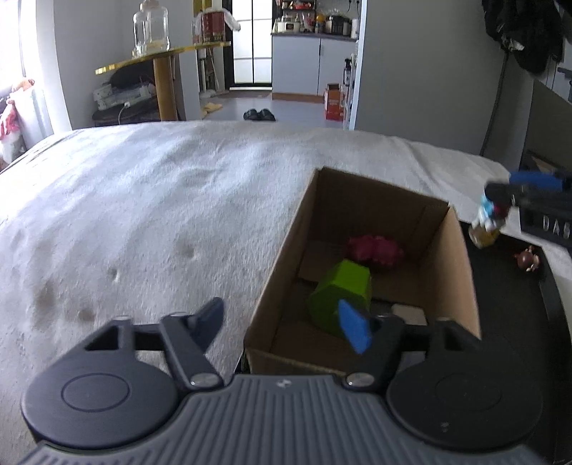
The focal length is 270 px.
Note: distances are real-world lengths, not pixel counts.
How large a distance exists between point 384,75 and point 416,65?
0.647 ft

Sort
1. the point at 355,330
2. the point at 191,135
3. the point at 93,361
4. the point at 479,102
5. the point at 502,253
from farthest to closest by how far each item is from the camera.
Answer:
the point at 479,102
the point at 191,135
the point at 502,253
the point at 355,330
the point at 93,361

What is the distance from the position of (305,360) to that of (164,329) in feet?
0.455

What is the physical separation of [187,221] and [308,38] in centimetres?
236.7

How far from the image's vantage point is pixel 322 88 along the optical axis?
219.2 cm

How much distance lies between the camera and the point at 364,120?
52.37 inches

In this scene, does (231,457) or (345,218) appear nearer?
(231,457)

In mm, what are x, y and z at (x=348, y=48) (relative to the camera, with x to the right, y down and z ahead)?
(591, -1677, 1876)

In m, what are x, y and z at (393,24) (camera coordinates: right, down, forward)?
(0.567, -1.074, 0.925)

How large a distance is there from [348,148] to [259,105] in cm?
197.2

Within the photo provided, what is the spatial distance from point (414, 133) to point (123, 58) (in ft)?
6.076

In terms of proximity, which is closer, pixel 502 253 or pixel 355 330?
pixel 355 330

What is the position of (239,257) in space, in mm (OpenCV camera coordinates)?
(-45, 22, 281)

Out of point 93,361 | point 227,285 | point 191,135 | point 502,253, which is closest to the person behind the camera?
point 93,361

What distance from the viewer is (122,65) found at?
0.558 m

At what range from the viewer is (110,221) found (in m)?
0.331

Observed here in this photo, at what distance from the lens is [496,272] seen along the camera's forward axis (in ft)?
0.859

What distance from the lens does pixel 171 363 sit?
67 millimetres

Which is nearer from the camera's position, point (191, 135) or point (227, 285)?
point (227, 285)

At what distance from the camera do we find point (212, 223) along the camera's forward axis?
0.326m

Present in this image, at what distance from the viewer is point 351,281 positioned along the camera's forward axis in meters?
0.194

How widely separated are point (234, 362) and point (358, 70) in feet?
4.925

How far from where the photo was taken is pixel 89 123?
42.89 inches
